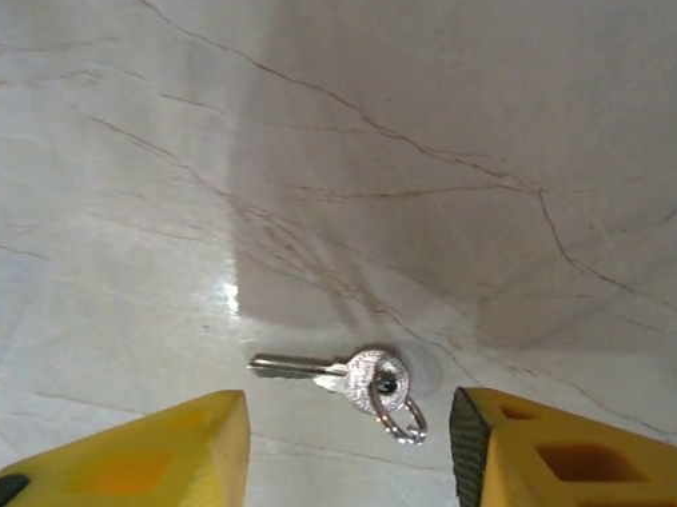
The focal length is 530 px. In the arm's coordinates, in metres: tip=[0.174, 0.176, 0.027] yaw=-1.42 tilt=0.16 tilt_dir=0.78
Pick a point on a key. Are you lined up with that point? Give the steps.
Key: at (342, 374)
Where the gripper would land: (358, 356)
Error right in the picture: about -0.004 m
Error up in the picture: about -0.004 m
Picture right, in the arm's axes = (cos(yaw), sin(yaw)) = (cos(-1.42), sin(-1.42)) = (0.150, -0.989)
Picture up, in the arm's axes = (-sin(yaw), cos(yaw)) = (0.989, 0.150)
Move = error right * picture right + error up * picture up = -0.004 * (0.150, -0.989) + (-0.004) * (0.989, 0.150) = (-0.005, 0.003) m
New position = tip + move = (0.174, 0.176) + (-0.005, 0.003) = (0.169, 0.179) m
Distance to move = sqrt((-0.005)^2 + 0.003^2) = 0.006 m
Lined up (within 0.02 m)? 0.006 < 0.02, so yes
